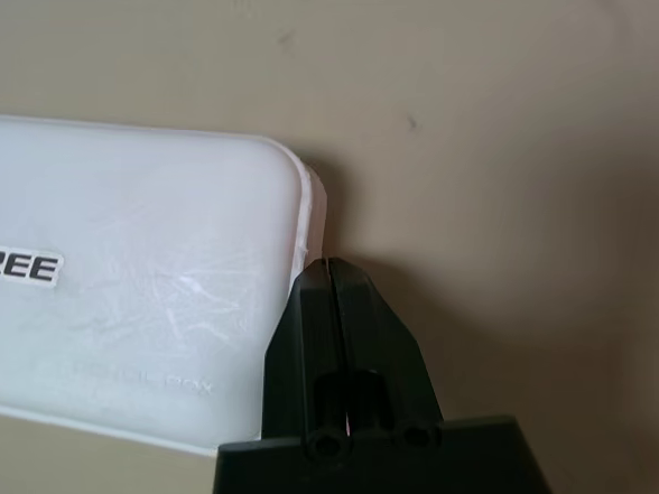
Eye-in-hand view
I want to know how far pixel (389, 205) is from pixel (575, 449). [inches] 3.8
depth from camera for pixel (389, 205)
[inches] 6.2
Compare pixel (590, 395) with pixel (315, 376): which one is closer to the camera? pixel (315, 376)
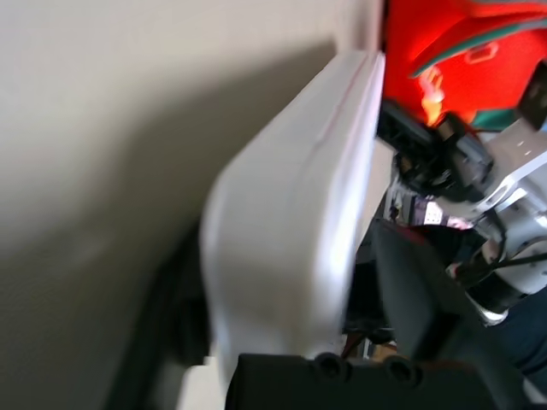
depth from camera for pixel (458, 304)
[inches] 3.4
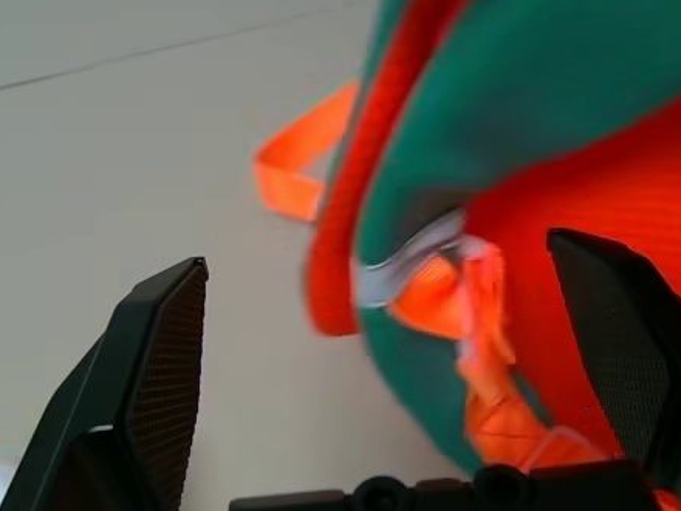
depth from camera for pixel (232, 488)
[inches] 10.8
